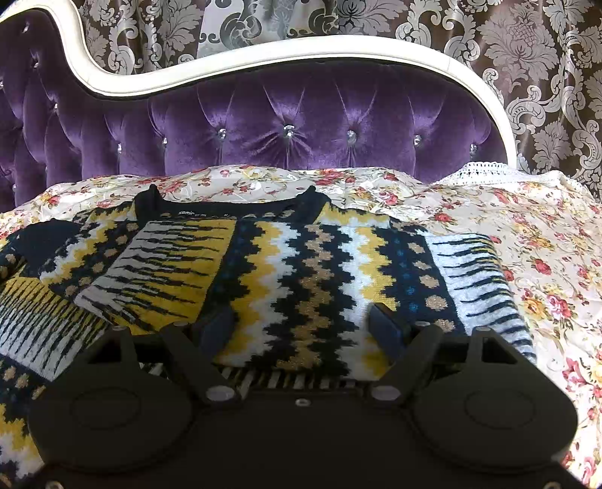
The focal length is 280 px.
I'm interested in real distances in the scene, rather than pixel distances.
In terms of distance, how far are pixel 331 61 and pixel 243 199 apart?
0.746 ft

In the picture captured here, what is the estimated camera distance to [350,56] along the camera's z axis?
1.027ft

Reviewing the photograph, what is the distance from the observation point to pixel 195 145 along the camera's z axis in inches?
13.96

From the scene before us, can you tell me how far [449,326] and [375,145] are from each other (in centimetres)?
28.5

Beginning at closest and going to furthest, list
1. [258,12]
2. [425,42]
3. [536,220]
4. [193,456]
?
1. [193,456]
2. [536,220]
3. [258,12]
4. [425,42]

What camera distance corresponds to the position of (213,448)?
40 mm

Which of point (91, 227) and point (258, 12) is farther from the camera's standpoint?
point (258, 12)

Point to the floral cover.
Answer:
(546, 263)

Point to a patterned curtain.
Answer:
(546, 75)

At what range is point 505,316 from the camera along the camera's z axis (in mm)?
113

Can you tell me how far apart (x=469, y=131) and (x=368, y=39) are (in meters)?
0.194

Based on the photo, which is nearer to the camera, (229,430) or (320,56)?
(229,430)

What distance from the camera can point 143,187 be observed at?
0.302m

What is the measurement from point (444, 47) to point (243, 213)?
1.323 ft

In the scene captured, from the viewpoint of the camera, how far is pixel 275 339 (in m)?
0.122

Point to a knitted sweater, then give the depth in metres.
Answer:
(301,278), 0.157 metres

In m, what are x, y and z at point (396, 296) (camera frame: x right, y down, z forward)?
(0.049, 0.027, 0.143)

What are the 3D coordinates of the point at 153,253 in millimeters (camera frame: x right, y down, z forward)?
(-103, 4, 172)

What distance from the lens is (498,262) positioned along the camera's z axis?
153 millimetres

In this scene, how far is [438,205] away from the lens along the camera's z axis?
0.272 meters
